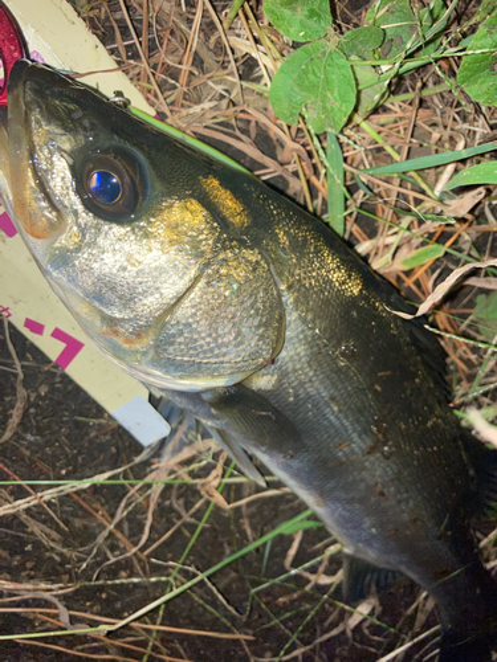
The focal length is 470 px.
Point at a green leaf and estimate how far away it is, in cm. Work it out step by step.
Location: (335, 184)
Edges: (331, 131), (341, 236)
Span in the image = √((341 - 331)² + (236 - 131)²) = 105 px
True span ≈ 4.5 cm
Depth = focal length × true span / span in the image = 470 × 4.5 / 105 = 20.1 cm
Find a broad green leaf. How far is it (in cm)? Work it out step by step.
Location: (314, 88)
Edges: (314, 41), (314, 130)
Span in the image = 130 - 41 = 89 px
True span ≈ 3.5 cm
Depth = focal length × true span / span in the image = 470 × 3.5 / 89 = 18.5 cm
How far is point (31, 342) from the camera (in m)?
0.224
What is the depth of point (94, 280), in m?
0.152
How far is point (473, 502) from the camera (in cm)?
19.9
